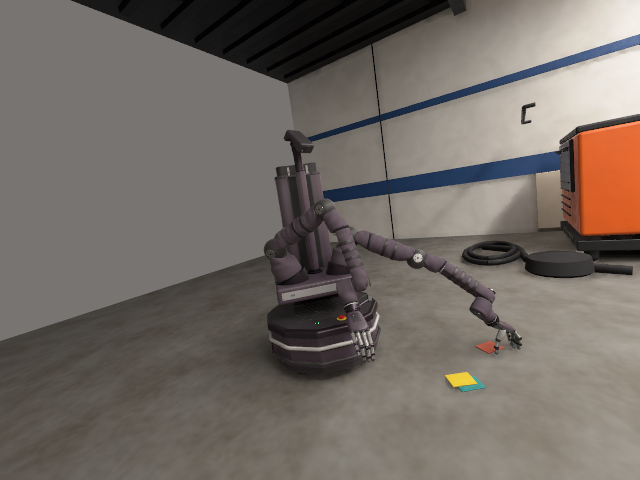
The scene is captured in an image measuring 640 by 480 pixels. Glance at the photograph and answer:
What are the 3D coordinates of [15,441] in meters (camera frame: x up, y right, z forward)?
(-0.866, -1.308, 1.247)

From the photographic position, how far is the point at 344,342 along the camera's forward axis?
1328 mm

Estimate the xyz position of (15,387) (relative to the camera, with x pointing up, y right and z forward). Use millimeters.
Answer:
(-877, -1810, 1725)

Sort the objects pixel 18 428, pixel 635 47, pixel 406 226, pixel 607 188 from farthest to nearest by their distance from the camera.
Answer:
1. pixel 406 226
2. pixel 635 47
3. pixel 607 188
4. pixel 18 428

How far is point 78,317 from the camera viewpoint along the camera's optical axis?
9.948ft

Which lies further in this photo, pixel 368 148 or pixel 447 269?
pixel 368 148

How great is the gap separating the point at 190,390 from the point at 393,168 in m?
4.324

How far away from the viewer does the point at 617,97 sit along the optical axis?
128.65 inches

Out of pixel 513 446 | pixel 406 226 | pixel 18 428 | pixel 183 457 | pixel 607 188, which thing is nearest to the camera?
pixel 513 446

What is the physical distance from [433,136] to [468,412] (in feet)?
13.692

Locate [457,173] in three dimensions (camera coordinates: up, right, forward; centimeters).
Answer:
(98.2, 203.1, 428.6)

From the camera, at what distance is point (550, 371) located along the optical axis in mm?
1194

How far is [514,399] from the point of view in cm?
107.4

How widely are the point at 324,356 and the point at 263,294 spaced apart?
165.9cm

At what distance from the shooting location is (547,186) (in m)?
3.732

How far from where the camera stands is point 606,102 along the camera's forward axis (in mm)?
3323

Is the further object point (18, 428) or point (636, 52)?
point (636, 52)

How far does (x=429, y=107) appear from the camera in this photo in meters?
4.351

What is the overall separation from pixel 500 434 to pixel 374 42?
526.5 cm

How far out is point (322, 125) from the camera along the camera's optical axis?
5.411 metres

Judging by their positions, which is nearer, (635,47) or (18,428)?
(18,428)

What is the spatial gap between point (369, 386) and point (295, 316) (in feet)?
1.589

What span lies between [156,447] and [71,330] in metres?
2.252
